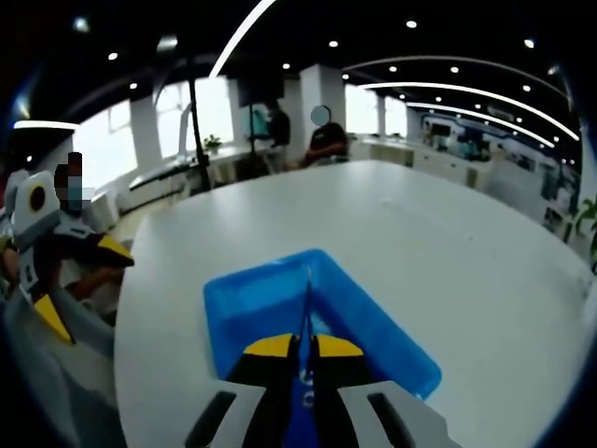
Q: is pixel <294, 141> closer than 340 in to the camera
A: yes
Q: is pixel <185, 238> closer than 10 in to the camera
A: no
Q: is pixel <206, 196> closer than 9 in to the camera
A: no
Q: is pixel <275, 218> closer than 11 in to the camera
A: no
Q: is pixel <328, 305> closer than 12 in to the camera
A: yes
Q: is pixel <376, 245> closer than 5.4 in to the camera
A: no
